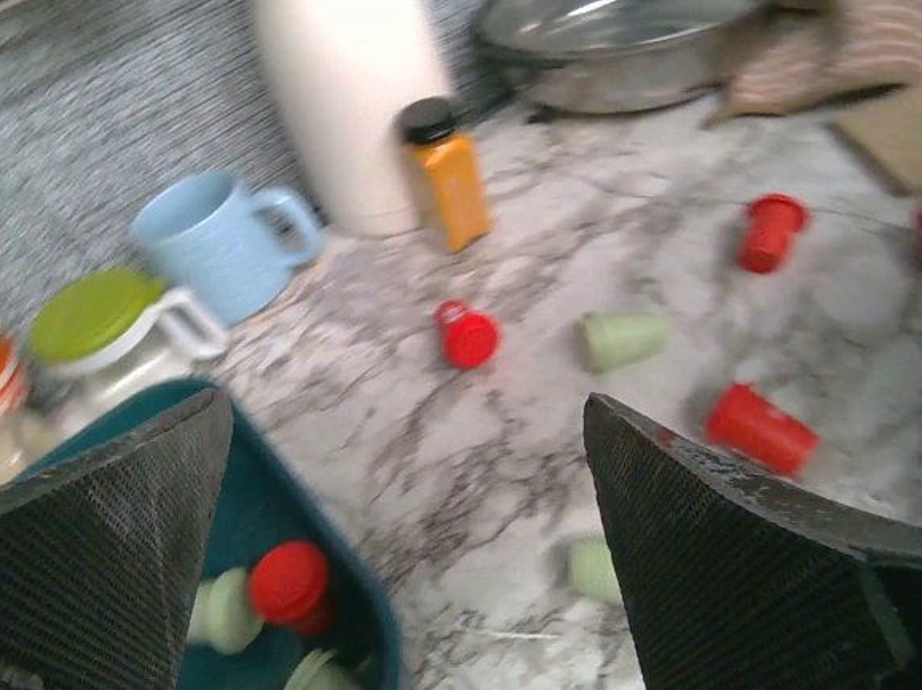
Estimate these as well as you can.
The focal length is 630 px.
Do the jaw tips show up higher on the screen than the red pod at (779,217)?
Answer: no
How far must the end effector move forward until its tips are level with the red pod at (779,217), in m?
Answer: approx. 0.209 meters
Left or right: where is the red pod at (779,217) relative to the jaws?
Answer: right
